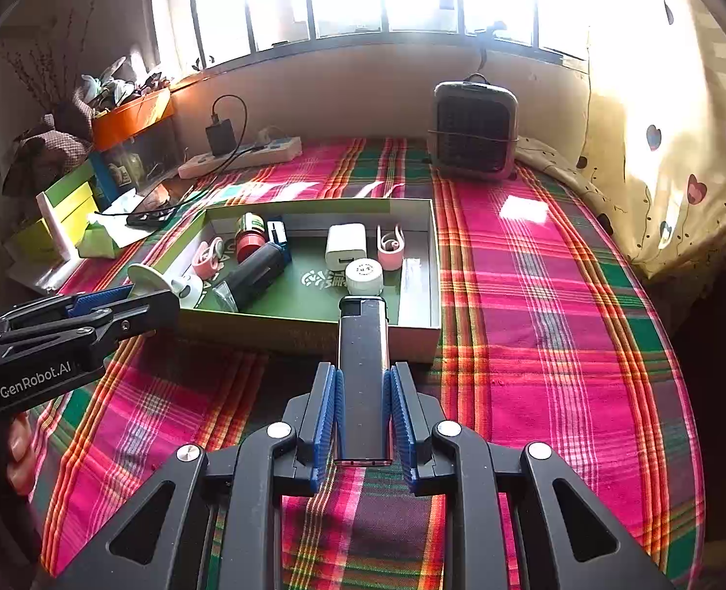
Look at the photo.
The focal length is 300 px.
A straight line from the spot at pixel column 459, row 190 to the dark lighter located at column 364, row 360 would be 29.9cm long.
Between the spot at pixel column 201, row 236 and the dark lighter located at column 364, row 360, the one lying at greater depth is the spot at pixel column 201, row 236.
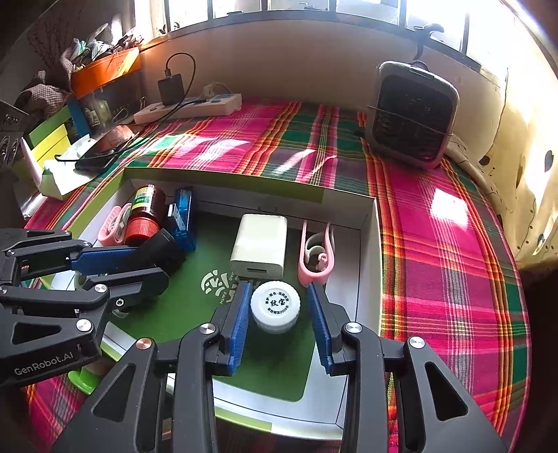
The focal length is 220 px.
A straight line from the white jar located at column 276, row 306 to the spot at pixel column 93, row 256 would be 12.0cm long.
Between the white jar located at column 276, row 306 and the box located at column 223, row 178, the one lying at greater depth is the box.
